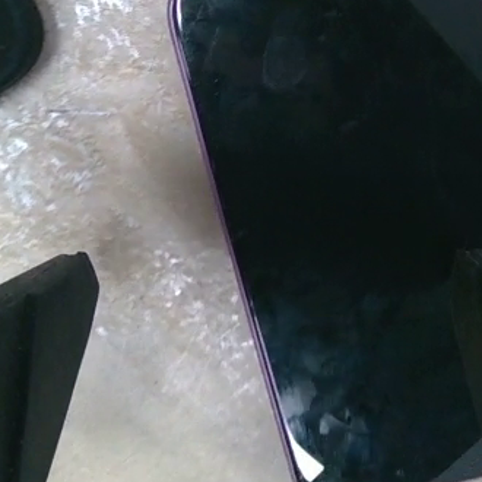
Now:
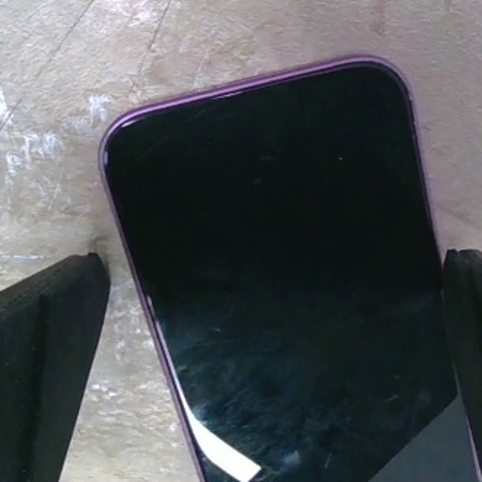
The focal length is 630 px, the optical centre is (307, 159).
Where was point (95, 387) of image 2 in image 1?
[159, 254]
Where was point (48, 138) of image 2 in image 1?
out of view
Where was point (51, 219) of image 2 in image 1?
[118, 74]
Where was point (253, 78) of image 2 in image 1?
out of view
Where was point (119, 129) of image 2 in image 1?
out of view
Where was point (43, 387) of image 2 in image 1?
on the gripper
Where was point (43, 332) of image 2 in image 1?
on the gripper
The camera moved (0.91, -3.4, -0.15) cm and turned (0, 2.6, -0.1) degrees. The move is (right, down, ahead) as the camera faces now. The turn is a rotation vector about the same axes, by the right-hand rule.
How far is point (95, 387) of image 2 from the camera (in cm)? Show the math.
In image 1: (159, 254)
Lens distortion: small
With the camera's turn undone = (159, 254) rotated by (0, -2.6, 0.1) degrees = (128, 255)
Shift in y = 255 - 387 = -132 px
Pixels from centre = 255 - 159 = 96 px
Depth = (focal length * move down - pixels from centre * move ahead) / shift = (630 * (-3.4) - 96 * (-0.15)) / (-132) = (-2142 - (-14.4)) / (-132) = -2127.6 / (-132) = 16.1 cm
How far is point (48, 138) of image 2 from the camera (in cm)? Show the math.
In image 1: out of view, so can't triangulate
Estimated depth ~ 14.1 cm
